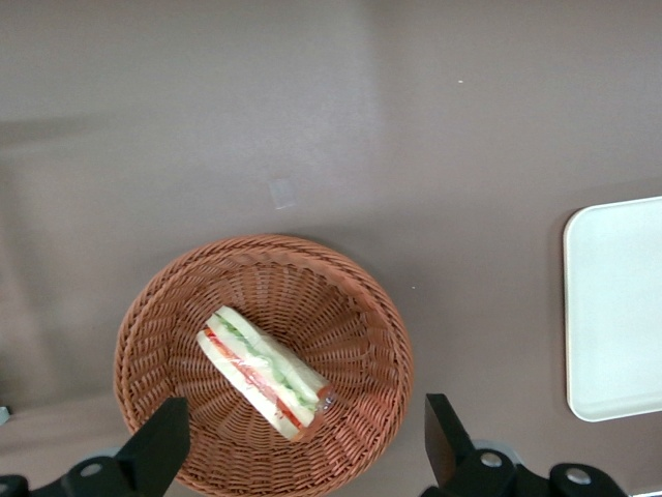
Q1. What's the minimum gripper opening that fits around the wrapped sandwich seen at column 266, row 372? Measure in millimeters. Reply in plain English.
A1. Probably around 56 millimeters.

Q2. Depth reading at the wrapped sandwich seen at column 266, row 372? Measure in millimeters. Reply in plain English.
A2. Estimated at 362 millimeters.

